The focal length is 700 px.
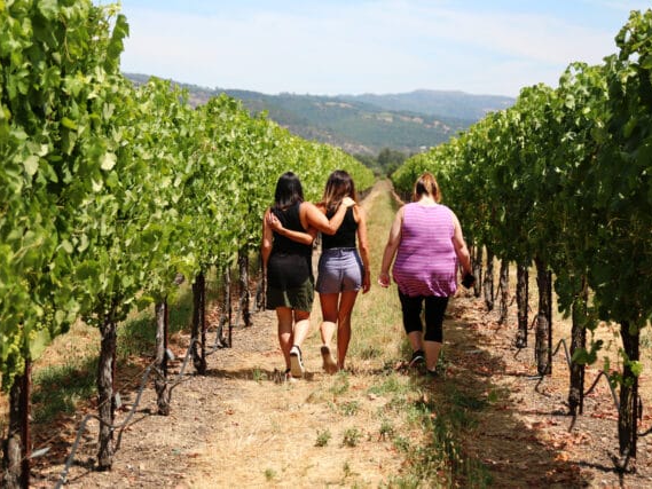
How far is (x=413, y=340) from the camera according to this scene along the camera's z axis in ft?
25.9

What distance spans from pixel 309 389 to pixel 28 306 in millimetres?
4304

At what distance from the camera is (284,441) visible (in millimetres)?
6325

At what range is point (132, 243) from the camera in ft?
18.0

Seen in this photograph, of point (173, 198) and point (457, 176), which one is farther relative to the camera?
point (457, 176)

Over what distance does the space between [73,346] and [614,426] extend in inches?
300

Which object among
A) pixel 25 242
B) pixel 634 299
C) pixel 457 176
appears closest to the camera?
pixel 25 242

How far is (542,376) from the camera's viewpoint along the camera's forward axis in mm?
8154

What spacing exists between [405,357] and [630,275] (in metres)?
4.54

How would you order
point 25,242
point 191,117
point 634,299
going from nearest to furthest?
point 25,242
point 634,299
point 191,117

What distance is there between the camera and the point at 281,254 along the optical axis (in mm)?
7618

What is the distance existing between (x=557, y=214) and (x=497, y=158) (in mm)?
3953

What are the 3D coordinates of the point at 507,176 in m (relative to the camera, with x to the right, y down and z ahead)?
(2.56, -0.95, 9.82)

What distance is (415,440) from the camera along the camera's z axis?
6.18m

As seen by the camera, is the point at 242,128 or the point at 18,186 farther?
the point at 242,128

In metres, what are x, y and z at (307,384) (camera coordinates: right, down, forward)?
(-0.21, 1.59, 7.89)

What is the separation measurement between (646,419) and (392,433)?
9.39 ft

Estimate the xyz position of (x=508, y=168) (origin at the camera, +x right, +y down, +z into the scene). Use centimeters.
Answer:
(258, -107, 983)

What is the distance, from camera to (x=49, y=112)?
3.97m

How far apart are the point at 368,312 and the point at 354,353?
3.10 metres

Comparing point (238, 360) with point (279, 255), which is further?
point (238, 360)

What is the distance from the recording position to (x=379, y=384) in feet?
25.5

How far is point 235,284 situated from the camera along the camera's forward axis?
17.1 m
